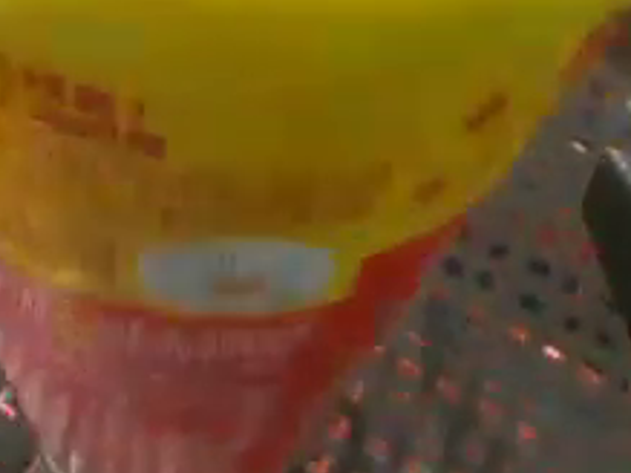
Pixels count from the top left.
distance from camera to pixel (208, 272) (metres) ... 0.075
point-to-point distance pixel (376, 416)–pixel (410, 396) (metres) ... 0.011
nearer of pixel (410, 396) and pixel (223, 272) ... pixel (223, 272)
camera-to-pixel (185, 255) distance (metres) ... 0.072
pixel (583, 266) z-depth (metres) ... 0.276
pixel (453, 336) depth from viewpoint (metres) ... 0.263
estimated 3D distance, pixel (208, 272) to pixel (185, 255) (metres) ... 0.003
